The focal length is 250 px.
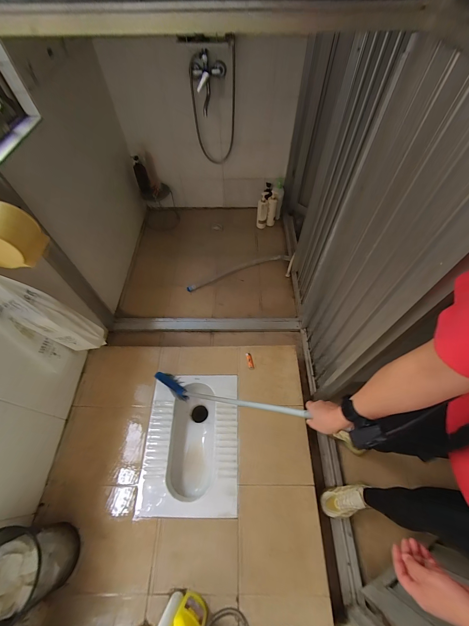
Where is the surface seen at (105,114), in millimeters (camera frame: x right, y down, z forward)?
(-717, -1098, 1399)

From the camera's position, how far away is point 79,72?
1179 millimetres

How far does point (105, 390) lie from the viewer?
1132mm

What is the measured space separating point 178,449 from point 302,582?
0.627m

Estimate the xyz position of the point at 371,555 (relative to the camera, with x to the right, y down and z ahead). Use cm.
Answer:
(49.5, 87.3, 90.7)

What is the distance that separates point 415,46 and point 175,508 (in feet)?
4.779

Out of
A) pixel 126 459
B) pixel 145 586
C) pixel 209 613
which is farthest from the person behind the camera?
pixel 126 459

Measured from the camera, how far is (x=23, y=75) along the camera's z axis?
881mm

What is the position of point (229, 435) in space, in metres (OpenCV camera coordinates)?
(-0.021, 0.508, 1.050)

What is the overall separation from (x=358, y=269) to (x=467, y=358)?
0.611 metres

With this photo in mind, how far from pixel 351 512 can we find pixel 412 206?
103.8 cm

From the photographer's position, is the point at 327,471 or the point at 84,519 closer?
the point at 84,519

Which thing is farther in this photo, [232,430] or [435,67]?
[232,430]

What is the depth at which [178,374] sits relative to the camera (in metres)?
1.181

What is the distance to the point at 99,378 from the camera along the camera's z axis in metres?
1.154

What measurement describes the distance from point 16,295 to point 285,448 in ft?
3.565

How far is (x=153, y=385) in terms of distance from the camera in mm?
1150

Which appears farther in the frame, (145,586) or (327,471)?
(327,471)

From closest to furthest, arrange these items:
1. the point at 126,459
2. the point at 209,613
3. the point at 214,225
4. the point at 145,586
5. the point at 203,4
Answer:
the point at 203,4
the point at 209,613
the point at 145,586
the point at 126,459
the point at 214,225

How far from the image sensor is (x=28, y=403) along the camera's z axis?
86.1 centimetres

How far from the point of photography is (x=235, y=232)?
1.900 metres

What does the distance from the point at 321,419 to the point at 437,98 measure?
0.714 meters

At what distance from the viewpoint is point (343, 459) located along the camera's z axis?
1078 mm
